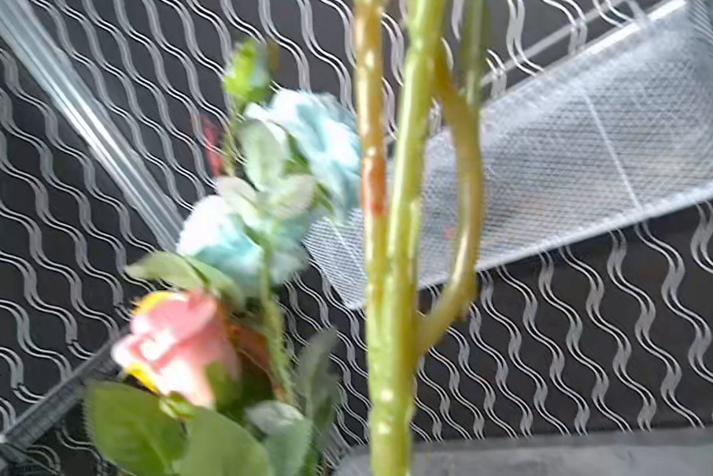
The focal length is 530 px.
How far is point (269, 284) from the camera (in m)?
0.285
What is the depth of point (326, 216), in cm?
28.5
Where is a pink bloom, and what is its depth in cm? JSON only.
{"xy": [169, 350], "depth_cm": 23.1}
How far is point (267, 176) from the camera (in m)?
0.267
